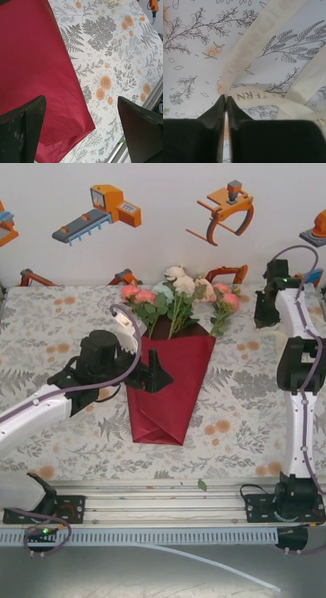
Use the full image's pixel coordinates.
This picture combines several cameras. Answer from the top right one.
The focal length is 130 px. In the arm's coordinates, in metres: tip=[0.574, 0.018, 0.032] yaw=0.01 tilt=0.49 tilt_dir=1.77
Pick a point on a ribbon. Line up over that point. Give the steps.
Ribbon: at (254, 40)
Where the gripper would land: (227, 91)
Gap right in the picture ≈ 0.028 m
Gap up in the picture ≈ 0.061 m
Picture right, in the arm's axes = (cos(yaw), sin(yaw)) = (cos(0.01), sin(0.01)) = (1.000, 0.010)
Picture up, in the arm's axes = (-sin(yaw), cos(yaw)) = (-0.010, 1.000)
Move = gap right * picture right + gap up * picture up = 0.028 * (1.000, 0.010) + 0.061 * (-0.010, 1.000) = (0.027, 0.061) m
Goal = tip + move = (0.574, 0.018) + (0.027, 0.061) = (0.601, 0.079) m
Length of the move = sqrt(0.027^2 + 0.061^2) = 0.067 m
Lined up before the move (within 0.02 m)? 0.067 >= 0.02, so no
